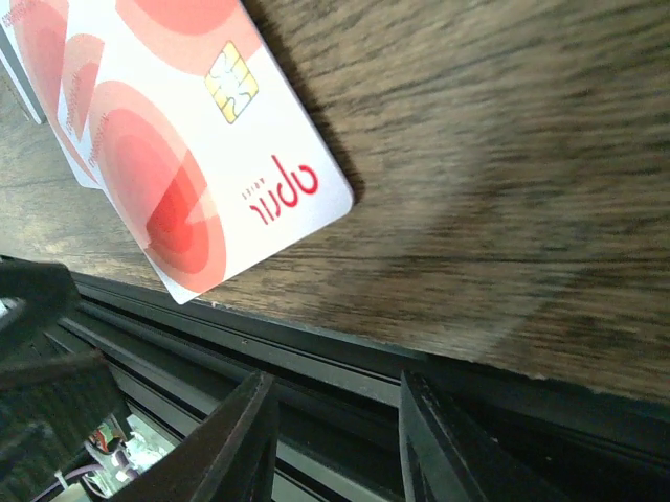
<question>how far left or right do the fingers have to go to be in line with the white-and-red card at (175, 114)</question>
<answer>3.3 cm left to line up with the white-and-red card at (175, 114).</answer>
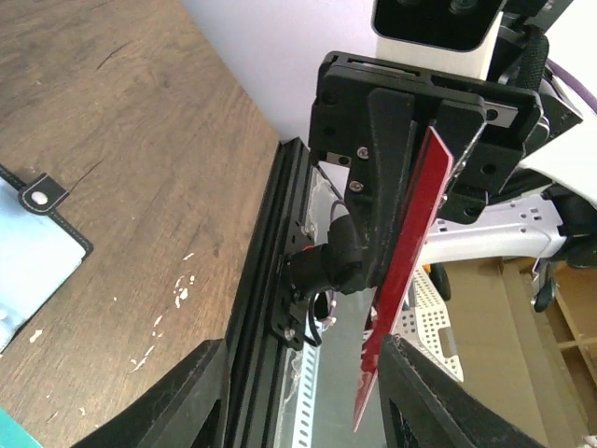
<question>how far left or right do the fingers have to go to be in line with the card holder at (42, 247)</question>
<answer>17.9 cm left to line up with the card holder at (42, 247).</answer>
